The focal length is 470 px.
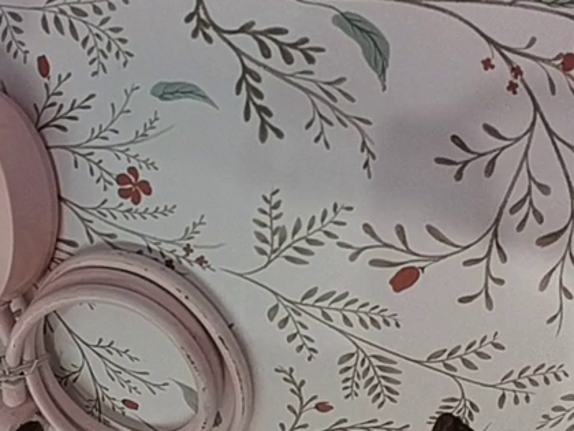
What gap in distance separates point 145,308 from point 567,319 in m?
0.154

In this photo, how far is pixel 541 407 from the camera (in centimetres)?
15.4

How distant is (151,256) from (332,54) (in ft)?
0.321

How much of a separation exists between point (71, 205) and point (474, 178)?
14.9cm

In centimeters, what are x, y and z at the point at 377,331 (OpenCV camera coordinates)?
(3.2, 4.1, 16.0)

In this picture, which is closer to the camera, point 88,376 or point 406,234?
point 406,234

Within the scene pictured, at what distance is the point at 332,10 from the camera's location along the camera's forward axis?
0.454 feet

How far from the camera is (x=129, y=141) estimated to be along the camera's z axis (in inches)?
6.35

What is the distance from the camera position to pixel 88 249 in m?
0.175

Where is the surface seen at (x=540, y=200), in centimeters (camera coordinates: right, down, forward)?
(8.4, -0.5, 13.9)

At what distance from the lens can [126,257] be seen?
0.167 metres

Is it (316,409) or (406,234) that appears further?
(316,409)

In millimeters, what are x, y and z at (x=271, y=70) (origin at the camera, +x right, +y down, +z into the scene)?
(-5, -47, 146)

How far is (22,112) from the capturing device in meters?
0.163

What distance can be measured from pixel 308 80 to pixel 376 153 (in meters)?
0.032

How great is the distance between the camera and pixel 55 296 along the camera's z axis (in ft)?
0.531

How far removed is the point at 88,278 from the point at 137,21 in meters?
0.098

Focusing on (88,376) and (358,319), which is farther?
(88,376)

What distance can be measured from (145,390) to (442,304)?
0.416ft

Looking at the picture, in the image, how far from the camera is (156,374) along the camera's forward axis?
0.600ft

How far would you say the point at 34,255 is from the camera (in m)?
0.163
